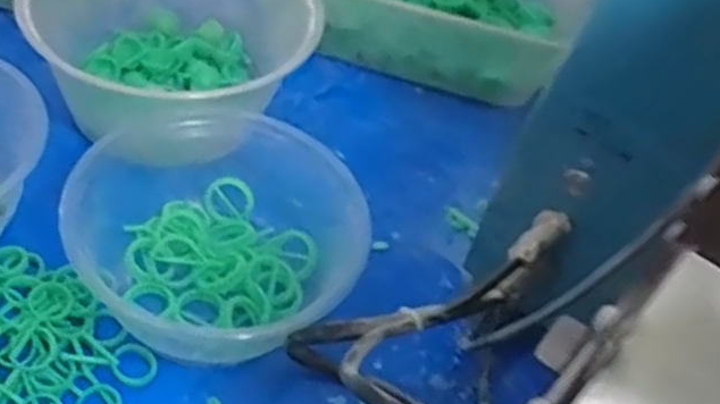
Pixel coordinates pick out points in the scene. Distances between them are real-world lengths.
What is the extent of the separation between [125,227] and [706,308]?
0.907 ft

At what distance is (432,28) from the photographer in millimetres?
538

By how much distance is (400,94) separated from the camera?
1.830ft

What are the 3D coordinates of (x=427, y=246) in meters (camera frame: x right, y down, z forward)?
(0.034, 0.024, 0.467)

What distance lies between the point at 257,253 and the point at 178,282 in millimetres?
41

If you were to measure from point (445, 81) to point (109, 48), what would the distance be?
0.218 metres

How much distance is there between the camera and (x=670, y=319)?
0.707 feet

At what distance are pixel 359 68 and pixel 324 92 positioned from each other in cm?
3.4

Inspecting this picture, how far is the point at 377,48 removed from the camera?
1.782 ft

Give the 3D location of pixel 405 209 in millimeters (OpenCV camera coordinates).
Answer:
(23, 4, 480)

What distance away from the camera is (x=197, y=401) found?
1.218 feet

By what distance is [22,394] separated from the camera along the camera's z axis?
0.346 metres

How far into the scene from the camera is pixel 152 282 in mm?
394

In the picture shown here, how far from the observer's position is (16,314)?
1.202ft

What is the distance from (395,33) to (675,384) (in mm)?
363

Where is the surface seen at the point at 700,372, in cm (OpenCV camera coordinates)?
(7.5, 3.8, 20.9)

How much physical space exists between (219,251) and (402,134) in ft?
0.567

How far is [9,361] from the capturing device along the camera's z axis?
0.351 m
